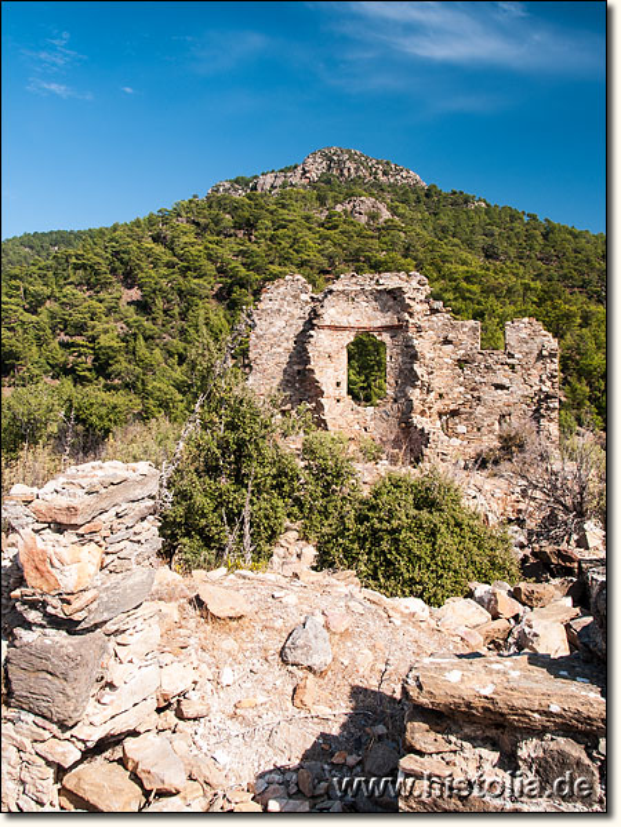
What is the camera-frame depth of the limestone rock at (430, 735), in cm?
318.2
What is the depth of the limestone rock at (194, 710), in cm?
416.0
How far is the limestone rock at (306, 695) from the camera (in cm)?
441.4
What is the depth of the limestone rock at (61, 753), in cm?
350.0
